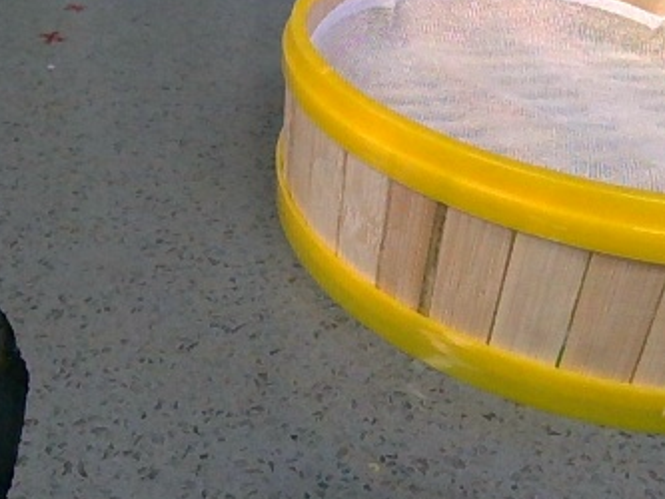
- Please find the distance between the steamer basket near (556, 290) and the gripper's fingertips.
- 0.107m
